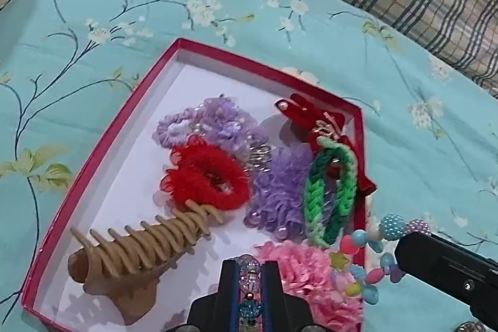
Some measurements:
Suppose a bug flipped the camera feed horizontally. Would the red scrunchie at (x=207, y=175) then show up to the right or left of the pink scrunchie at (x=303, y=265)?
Right
If the arm swaps the places of the red scrunchie at (x=207, y=175) and the pink scrunchie at (x=303, y=265), which way does the pink scrunchie at (x=303, y=265) travel in the image, right or left?
Left
